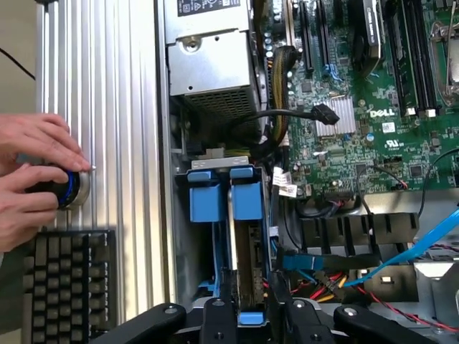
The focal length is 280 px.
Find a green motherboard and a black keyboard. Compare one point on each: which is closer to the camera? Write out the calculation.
Green motherboard: at (397, 142), depth ≈ 32.4 cm
Black keyboard: at (70, 265), depth ≈ 36.3 cm
Comparison: 32.4 < 36.3
Closer to the camera: green motherboard
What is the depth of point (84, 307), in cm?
35.3
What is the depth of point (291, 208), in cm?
34.6
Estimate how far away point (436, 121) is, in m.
0.319
